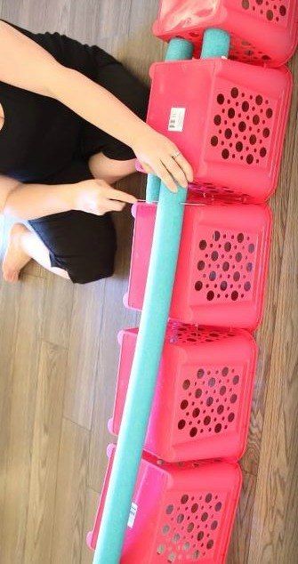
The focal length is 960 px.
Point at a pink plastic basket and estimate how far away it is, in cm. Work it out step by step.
Location: (224, 123)
Endpoints: (167, 62), (276, 185)
Span in the image = √((276 − 167)² + (185 − 62)²) = 164 px
Physical span ≈ 40.6 cm
Depth = focal length × physical span ÷ span in the image = 960 × 40.6 ÷ 164 = 237.7 cm
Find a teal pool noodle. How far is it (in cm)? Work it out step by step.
Location: (141, 375)
Endpoints: (107, 562), (179, 189)
Span in the image = √((179 − 107)² + (562 − 189)²) = 380 px
Physical span ≈ 94.1 cm
Depth = focal length × physical span ÷ span in the image = 960 × 94.1 ÷ 380 = 237.7 cm
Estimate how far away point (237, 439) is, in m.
2.553
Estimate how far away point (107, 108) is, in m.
2.352
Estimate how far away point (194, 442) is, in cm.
246.7
